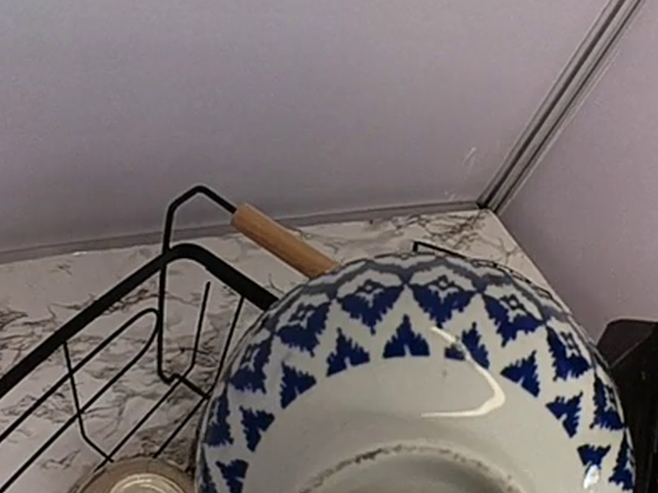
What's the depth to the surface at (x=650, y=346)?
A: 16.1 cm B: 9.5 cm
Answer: A
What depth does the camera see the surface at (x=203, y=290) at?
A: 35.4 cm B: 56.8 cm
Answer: B
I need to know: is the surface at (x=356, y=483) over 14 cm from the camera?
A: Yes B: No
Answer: B
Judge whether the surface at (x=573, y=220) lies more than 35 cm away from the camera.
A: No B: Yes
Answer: B
